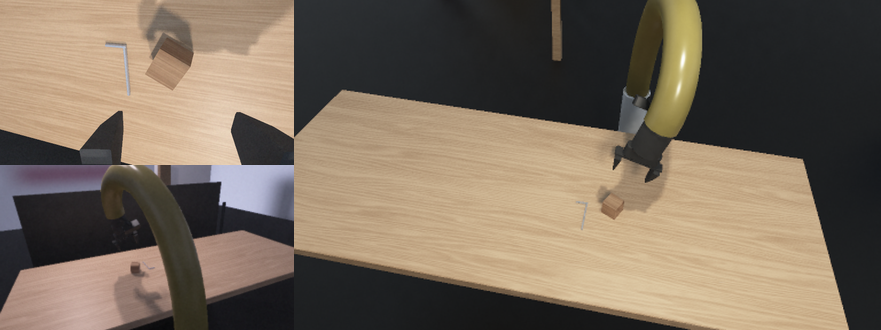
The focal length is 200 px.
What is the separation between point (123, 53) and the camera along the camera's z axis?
278mm

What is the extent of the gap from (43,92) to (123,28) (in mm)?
220

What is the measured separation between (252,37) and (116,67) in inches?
7.12

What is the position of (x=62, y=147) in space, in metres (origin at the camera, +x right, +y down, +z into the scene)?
(-0.343, 0.264, 0.816)

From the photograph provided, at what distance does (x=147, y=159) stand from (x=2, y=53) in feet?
1.08

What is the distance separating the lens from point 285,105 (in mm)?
256

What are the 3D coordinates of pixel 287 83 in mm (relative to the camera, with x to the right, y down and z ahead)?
(166, 1, 241)

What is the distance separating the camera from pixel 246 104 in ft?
0.89

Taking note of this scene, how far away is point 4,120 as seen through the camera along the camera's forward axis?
473 mm

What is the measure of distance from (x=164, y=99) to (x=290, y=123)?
16.7cm

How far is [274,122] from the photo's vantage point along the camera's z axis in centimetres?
27.2

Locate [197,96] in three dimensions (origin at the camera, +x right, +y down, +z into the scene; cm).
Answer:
(7.1, 2.0, 28.6)

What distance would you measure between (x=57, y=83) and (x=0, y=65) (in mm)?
124

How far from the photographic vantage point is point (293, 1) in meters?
0.20

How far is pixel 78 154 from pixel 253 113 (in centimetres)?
69.8

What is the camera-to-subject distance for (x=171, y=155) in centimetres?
36.4

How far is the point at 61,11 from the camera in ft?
0.91

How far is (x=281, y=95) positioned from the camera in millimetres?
251
